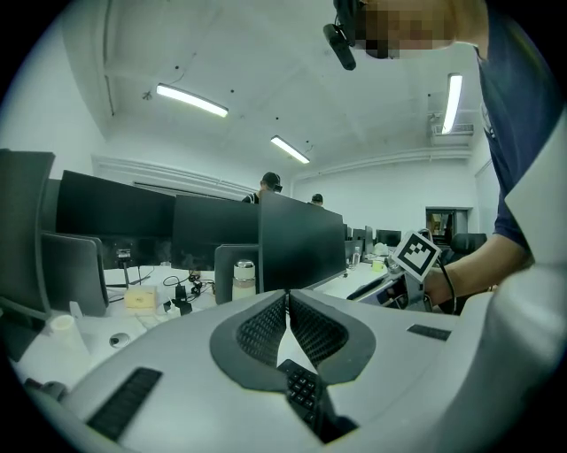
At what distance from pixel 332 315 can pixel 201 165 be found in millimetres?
3537

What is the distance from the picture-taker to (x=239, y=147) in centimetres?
326.7

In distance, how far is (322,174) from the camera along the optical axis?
397.4cm

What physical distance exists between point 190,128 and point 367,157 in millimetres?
4407

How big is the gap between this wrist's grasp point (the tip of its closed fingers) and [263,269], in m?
0.24

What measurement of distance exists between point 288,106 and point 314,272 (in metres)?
3.08

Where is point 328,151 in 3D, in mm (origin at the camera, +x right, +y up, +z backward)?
(1300, 2152, -3500)

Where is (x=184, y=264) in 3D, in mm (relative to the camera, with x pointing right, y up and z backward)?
(-475, -187, -546)

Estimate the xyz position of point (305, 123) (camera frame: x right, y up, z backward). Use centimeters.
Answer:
(49.3, 233.0, -259.3)

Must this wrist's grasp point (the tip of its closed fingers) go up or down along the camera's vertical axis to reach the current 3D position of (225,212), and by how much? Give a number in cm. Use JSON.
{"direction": "up", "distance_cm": 11.8}

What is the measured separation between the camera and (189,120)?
214.1cm

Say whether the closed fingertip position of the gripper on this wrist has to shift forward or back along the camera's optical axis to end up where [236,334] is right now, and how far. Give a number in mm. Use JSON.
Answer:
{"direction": "back", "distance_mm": 58}

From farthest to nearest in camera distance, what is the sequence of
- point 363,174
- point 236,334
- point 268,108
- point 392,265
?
point 363,174 > point 268,108 > point 392,265 > point 236,334

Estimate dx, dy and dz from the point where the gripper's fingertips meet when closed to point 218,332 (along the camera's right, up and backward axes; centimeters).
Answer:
(-4.0, 0.1, 5.9)

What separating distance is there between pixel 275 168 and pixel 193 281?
4.24m

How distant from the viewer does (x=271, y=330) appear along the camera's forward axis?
80 millimetres

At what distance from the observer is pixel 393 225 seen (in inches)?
102.08

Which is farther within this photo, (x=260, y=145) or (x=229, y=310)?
(x=260, y=145)

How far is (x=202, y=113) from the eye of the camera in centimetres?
207.5

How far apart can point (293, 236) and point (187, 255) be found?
0.52 meters

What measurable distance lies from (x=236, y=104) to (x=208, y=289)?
3161 millimetres

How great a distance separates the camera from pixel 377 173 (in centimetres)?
289.8

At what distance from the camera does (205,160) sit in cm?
271.1

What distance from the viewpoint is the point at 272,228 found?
0.37 meters

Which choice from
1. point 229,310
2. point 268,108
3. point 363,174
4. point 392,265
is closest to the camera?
point 229,310

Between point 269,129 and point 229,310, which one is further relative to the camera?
point 269,129

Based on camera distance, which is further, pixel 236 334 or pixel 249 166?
pixel 249 166
